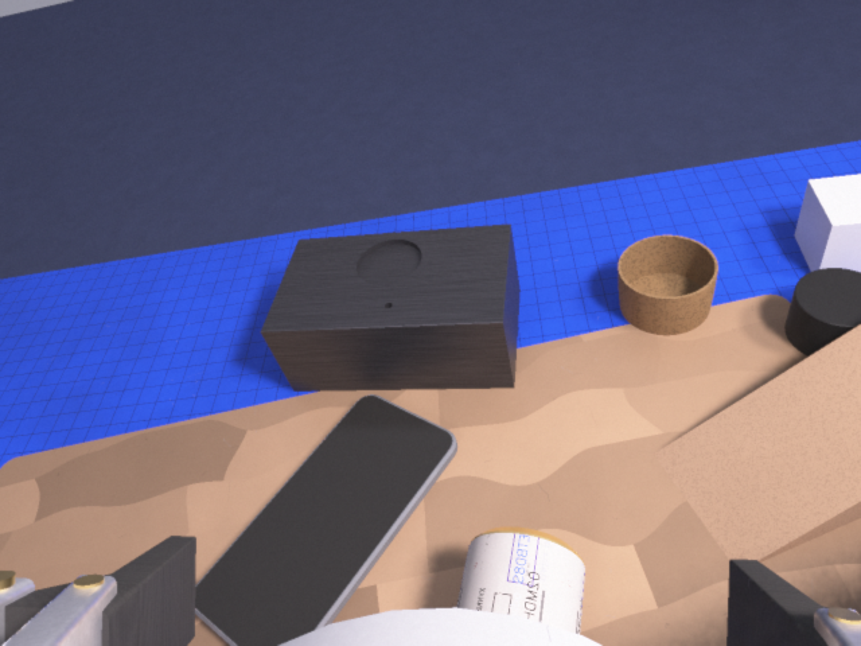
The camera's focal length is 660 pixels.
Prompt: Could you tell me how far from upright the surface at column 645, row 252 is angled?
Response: Roughly 1 degree

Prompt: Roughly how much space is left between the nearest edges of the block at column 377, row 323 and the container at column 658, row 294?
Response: Roughly 65 millimeters

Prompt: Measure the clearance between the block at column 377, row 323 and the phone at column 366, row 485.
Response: Roughly 8 millimeters

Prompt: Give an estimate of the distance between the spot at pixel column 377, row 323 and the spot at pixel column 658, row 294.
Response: Roughly 187 millimeters

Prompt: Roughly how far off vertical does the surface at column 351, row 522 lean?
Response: Roughly 90 degrees

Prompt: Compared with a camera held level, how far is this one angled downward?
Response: Roughly 45 degrees

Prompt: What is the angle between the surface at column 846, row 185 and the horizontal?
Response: Roughly 0 degrees

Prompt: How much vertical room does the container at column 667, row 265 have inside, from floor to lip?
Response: Roughly 31 millimeters

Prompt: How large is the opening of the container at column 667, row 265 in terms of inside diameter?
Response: Roughly 54 millimeters

